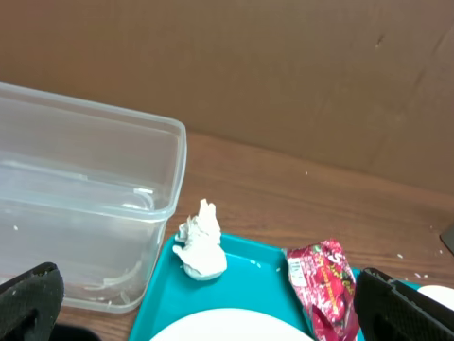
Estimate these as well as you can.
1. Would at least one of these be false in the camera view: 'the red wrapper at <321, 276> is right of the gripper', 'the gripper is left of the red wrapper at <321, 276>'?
No
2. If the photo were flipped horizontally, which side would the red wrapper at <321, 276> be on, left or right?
Left
